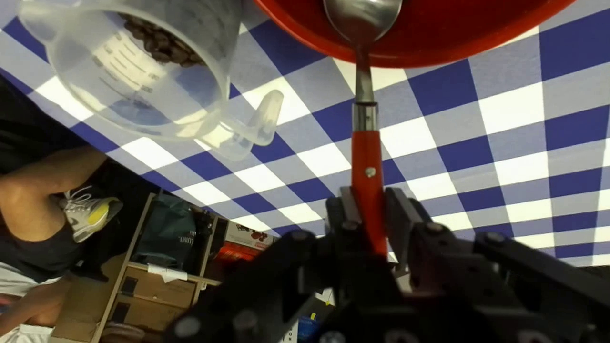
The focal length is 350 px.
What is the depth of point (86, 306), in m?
1.315
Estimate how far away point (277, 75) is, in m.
0.261
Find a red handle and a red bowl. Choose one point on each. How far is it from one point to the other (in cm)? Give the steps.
Red handle: pixel (367, 176), depth ≈ 15.8 cm
Red bowl: pixel (443, 30), depth ≈ 18.3 cm
Difference across the image ≈ 8.9 cm
Depth difference = 18.3 − 15.8 = 2.5 cm
Total distance = √(difference across the image² + depth difference²) = √(8.9² + 2.5²) = 9.2 cm
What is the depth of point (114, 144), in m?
0.355
